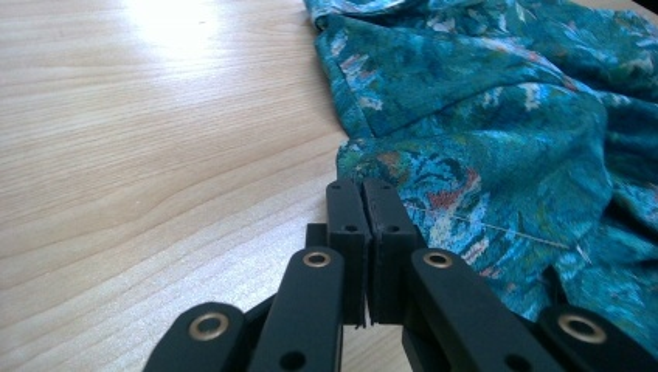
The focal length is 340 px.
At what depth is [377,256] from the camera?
0.263 feet

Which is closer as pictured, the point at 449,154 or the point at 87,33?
the point at 449,154

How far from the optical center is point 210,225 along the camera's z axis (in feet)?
0.478

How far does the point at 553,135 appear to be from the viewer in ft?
0.551

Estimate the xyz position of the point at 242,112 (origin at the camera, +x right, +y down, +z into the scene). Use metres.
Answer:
(-0.047, -0.041, 0.186)

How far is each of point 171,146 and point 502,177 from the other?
6.19 inches

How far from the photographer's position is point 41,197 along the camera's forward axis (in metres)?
0.140

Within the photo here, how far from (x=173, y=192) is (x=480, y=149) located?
0.141 m

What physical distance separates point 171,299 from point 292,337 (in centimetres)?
9.4

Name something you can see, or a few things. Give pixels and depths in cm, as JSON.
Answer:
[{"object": "shirt", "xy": [495, 117], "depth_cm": 18.0}]

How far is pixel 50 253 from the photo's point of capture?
0.129 metres

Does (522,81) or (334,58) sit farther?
(334,58)

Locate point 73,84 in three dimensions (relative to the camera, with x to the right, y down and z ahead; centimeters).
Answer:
(-13.6, -5.4, 17.8)

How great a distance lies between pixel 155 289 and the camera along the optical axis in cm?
12.8

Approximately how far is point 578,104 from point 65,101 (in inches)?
10.42

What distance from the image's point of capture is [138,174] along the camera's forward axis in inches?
6.06

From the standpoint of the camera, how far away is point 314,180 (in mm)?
168

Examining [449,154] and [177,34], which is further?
[177,34]
